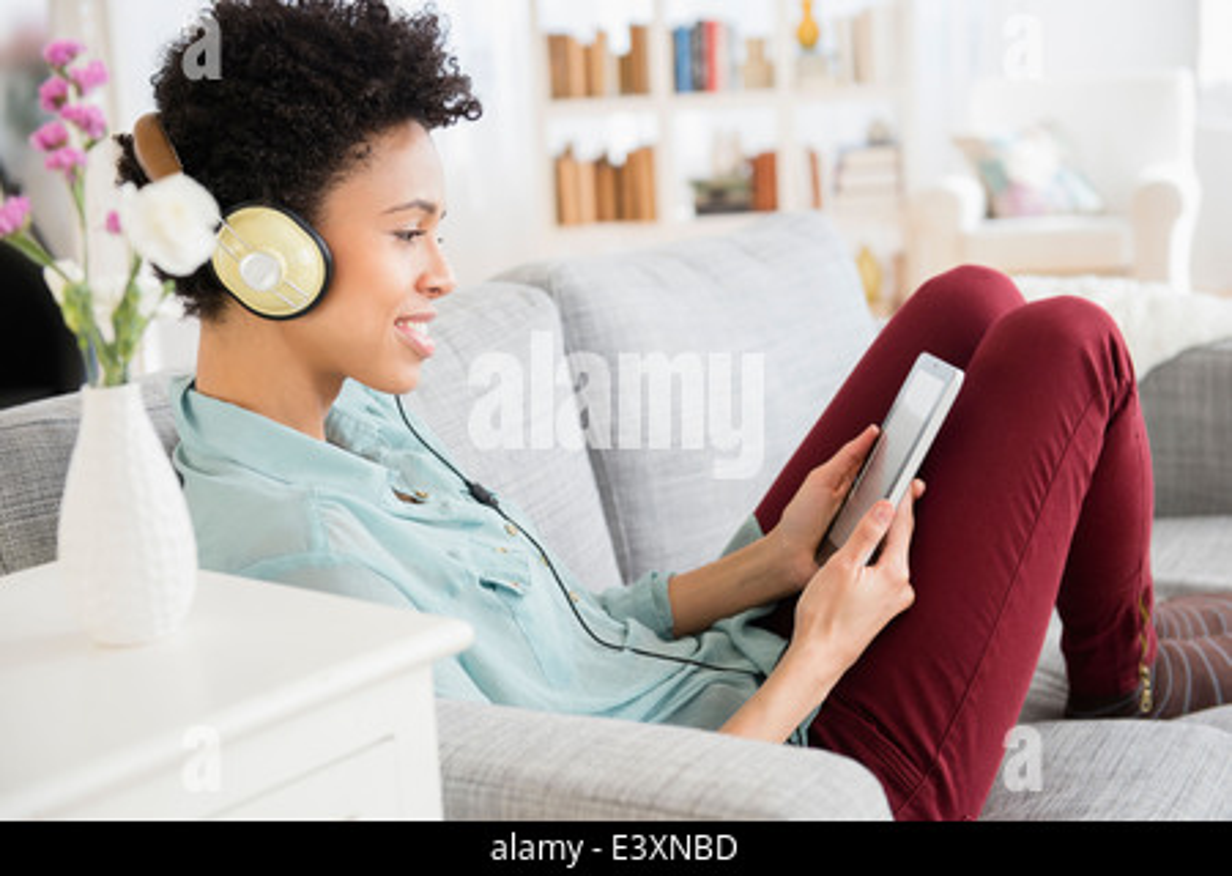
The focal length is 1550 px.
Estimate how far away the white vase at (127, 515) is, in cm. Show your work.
Opposite edges: (127, 382), (127, 647)
True size ≈ 15.0 cm
Size in pixels = 647 - 382 = 265 px
Depth = focal length × true size / size in pixels = 1550 × 15.0 / 265 = 87.7 cm
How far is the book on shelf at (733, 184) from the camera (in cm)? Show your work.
Opposite edges: (693, 183), (778, 183)
True size ≈ 28.9 cm
Size in pixels = 778 - 693 = 85 px
Depth = focal length × true size / size in pixels = 1550 × 28.9 / 85 = 527.0 cm
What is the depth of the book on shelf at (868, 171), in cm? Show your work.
Opposite edges: (833, 175), (903, 175)
True size ≈ 23.3 cm
Size in pixels = 903 - 833 = 70 px
Depth = focal length × true size / size in pixels = 1550 × 23.3 / 70 = 515.9 cm
